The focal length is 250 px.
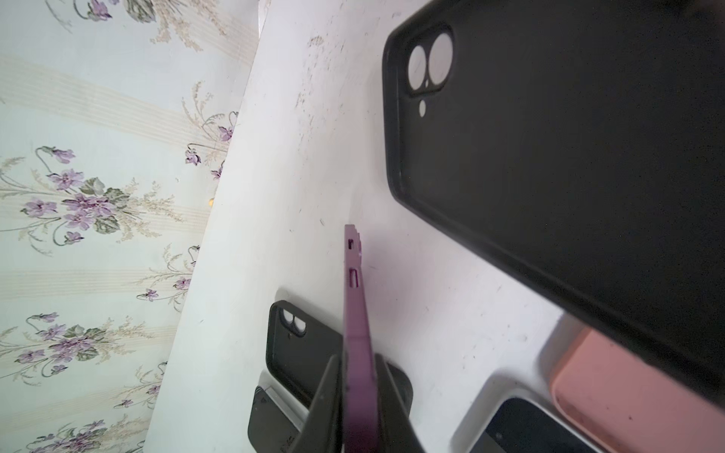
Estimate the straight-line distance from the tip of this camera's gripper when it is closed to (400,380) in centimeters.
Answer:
10.7

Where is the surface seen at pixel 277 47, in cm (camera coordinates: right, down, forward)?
(-8.6, -17.7, 27.4)

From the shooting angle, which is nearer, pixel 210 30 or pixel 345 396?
pixel 345 396

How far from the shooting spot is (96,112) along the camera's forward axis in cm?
26.8

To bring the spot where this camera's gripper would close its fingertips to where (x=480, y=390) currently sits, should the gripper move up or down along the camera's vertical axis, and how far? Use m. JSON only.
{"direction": "down", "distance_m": 0.045}

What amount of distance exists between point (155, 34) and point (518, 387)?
428 mm

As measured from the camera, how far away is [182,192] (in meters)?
0.35

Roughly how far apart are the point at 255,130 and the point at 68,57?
0.560 feet

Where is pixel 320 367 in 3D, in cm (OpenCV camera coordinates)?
(-3.3, 12.1, 22.7)

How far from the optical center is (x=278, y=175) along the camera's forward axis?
271 millimetres

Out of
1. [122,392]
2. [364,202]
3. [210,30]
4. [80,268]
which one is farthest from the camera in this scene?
[122,392]

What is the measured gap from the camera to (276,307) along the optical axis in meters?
0.26

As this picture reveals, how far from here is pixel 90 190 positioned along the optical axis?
29.3cm

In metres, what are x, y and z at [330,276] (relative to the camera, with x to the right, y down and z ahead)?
(-0.024, 0.044, 0.227)

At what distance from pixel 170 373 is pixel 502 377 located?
528 millimetres

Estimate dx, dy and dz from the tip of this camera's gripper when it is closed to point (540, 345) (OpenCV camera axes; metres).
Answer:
(0.099, 0.011, 0.042)

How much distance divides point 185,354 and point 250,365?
186mm

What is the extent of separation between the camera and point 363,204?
0.679ft

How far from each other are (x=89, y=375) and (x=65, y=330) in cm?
9.6

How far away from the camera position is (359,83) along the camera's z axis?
0.21 meters

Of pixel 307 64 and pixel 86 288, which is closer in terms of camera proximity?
pixel 307 64

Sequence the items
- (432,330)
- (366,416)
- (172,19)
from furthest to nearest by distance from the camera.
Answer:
(172,19) → (432,330) → (366,416)

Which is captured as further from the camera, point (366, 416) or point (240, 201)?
point (240, 201)

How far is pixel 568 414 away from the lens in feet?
0.42

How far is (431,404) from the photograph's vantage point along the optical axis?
0.17m

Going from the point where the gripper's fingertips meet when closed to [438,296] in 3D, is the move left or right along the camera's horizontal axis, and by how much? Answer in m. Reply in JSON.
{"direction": "right", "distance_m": 0.054}

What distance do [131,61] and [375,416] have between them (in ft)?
1.23
